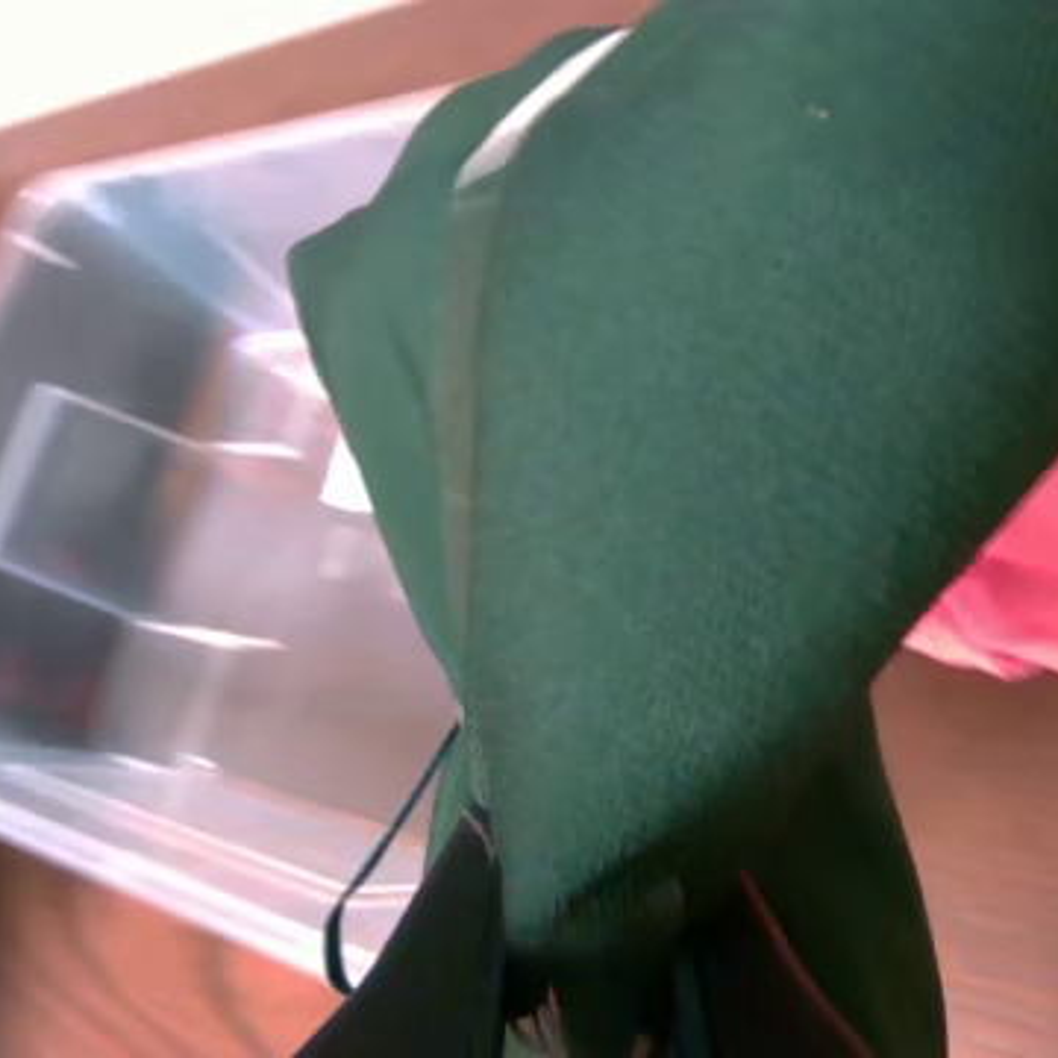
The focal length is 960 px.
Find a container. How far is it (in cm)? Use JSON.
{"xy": [119, 665], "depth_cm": 49.3}
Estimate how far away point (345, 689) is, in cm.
43.5
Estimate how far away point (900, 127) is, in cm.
6.6
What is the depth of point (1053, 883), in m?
0.282
